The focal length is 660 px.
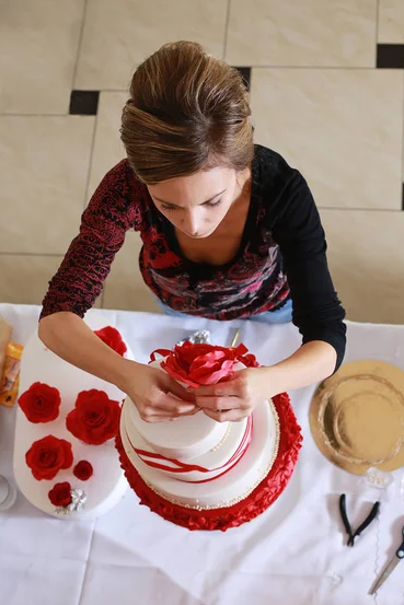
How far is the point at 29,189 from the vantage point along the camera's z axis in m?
2.20

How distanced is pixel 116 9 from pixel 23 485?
5.90ft

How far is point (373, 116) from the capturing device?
84.9 inches

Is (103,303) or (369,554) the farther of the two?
(103,303)

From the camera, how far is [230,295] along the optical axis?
1.27 m

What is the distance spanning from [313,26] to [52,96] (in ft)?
3.10

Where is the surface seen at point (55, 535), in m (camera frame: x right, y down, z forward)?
(-0.29, 0.46, 1.30)

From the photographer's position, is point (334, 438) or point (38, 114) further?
point (38, 114)

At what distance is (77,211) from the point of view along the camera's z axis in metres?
2.16

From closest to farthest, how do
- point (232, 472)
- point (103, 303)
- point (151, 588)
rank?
point (232, 472)
point (151, 588)
point (103, 303)

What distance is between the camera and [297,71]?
88.1 inches

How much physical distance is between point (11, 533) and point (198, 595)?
1.29 ft

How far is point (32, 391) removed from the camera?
126 centimetres

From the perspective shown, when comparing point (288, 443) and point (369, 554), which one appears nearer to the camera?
point (288, 443)

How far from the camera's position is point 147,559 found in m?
1.27

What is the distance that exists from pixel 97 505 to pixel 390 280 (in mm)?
1166

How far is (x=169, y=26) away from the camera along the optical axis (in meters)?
2.34

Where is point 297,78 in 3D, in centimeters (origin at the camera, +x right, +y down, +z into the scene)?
(32, -76, 223)

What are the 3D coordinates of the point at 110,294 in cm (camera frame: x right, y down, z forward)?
(-29, -2, 206)

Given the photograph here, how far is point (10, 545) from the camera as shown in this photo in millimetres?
1297

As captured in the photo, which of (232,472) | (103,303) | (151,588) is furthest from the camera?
(103,303)

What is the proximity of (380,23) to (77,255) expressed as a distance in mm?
1669

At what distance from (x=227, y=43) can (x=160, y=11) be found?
0.92 ft
